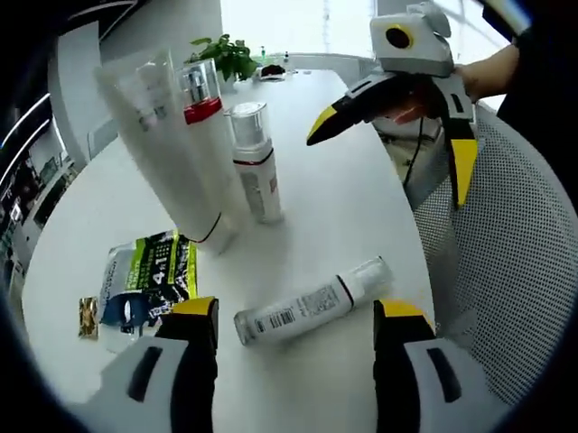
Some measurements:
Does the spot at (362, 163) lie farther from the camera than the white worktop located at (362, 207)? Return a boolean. True
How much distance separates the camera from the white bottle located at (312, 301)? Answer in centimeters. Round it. Around 12 cm.
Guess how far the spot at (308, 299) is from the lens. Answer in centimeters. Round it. I'd say 12 cm.
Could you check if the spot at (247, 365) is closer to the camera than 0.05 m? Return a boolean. False
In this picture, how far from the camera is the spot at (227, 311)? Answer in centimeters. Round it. That's 14 cm.
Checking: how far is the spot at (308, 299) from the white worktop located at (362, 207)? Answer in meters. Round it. Approximately 0.14 m.
